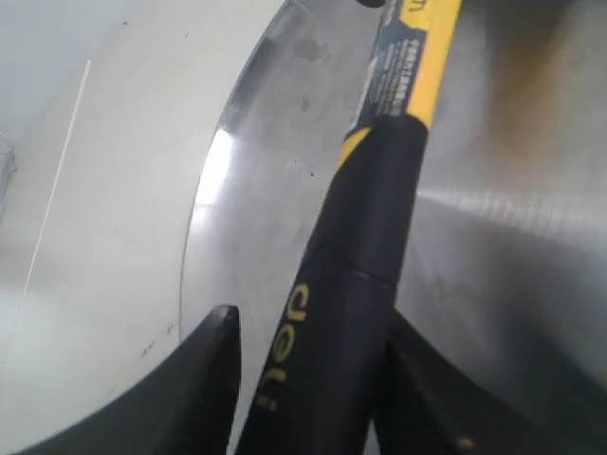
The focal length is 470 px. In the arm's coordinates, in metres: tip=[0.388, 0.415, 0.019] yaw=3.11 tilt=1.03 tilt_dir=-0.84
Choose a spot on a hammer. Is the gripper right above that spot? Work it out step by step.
Hammer: pixel (356, 266)
Going straight down, the gripper lands at: (413, 345)
Gap right in the image ≈ 0.031 m (measured in the arm's xy plane; from this camera angle, the point appears left of the landing spot)
Gap up in the image ≈ 0.013 m
Image right, in the arm's axes = (cos(yaw), sin(yaw)) = (cos(3.11), sin(3.11)) = (-1.000, 0.032)
Image up, in the arm's axes = (-sin(yaw), cos(yaw)) = (-0.032, -1.000)
Move = gap right × image right + gap up × image up = 0.031 × (-1.000, 0.032) + 0.013 × (-0.032, -1.000) = (-0.031, -0.012) m
New position = tip + move = (0.388, 0.415) + (-0.031, -0.012) = (0.357, 0.403) m
Distance to move = √((-0.031)² + (-0.012)²) = 0.033 m
Lined up (within 0.02 m)? 0.033 ≥ 0.02, so no
